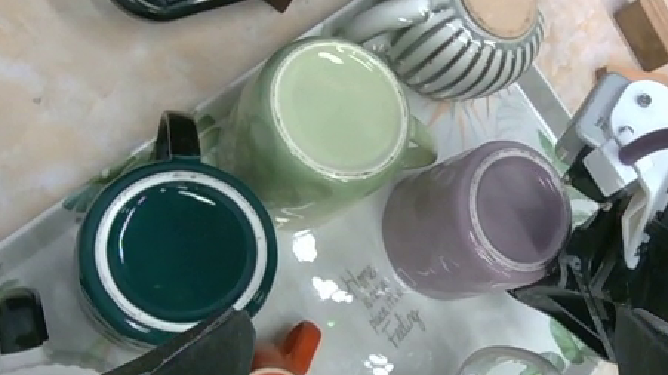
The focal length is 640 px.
To get to the spot where the dark green mug @ (174, 236) is, the purple mug @ (474, 221) should go, by the camera's axes, 5.2 inches to the left, 0.3 inches down and 2.3 inches back.
the on-screen vertical direction for getting the tray @ (400, 338) to the dark green mug @ (174, 236) is up
from the camera's view, the tray @ (400, 338) is, relative to the dark green mug @ (174, 236), on the right.
the depth move for the tray @ (400, 338) to reach the dark green mug @ (174, 236), relative to the camera, is closer
